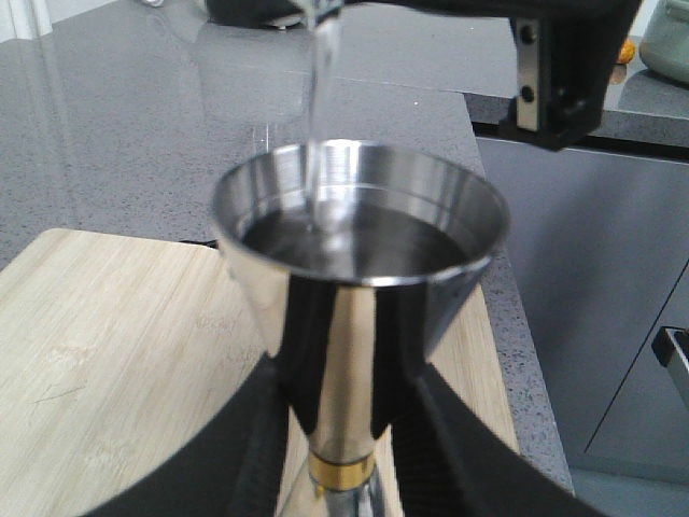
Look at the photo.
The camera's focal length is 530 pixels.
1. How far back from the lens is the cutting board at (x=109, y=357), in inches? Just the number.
10.2
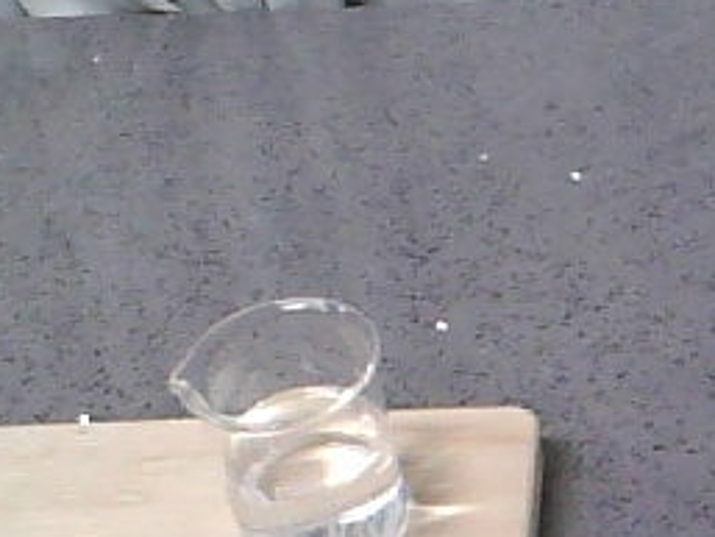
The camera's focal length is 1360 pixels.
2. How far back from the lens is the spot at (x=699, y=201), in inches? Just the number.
19.7
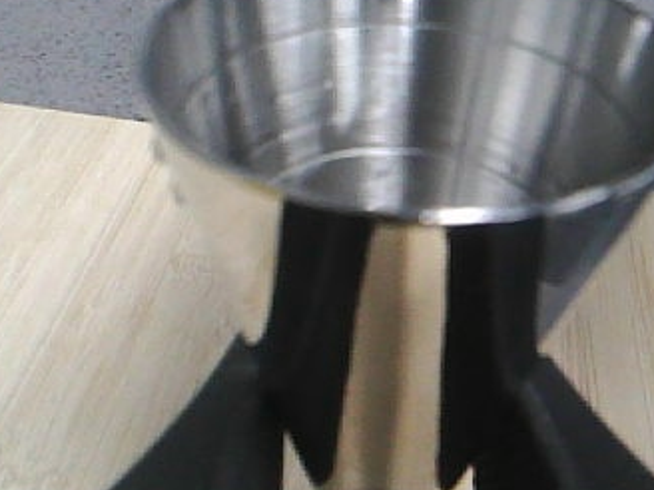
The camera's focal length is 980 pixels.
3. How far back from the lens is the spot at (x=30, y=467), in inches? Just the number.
9.6
